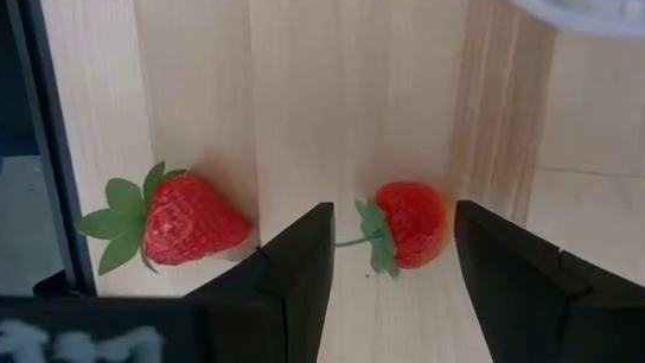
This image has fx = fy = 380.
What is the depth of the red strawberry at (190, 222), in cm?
13.0
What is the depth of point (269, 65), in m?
0.13
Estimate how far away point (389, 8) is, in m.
0.11
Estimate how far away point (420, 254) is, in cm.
11.6
